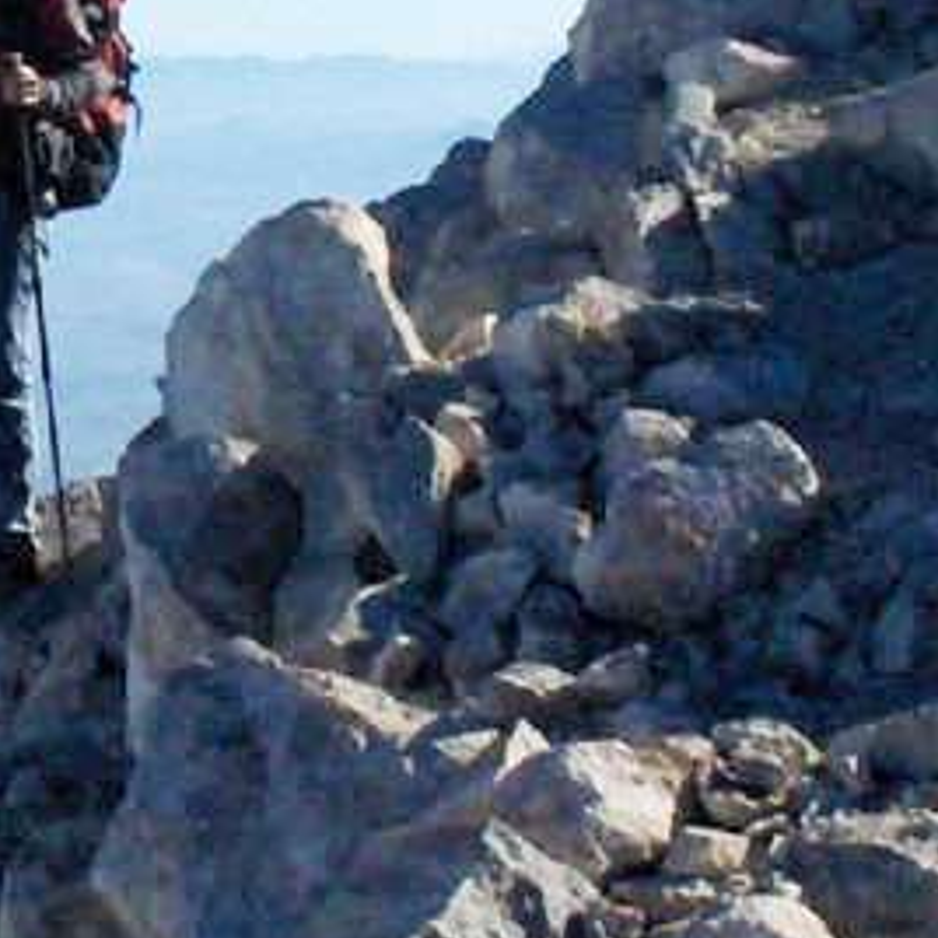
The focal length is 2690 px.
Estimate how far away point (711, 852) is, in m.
7.941
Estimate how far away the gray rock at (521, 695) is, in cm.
911.7
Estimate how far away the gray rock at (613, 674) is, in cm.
914.8
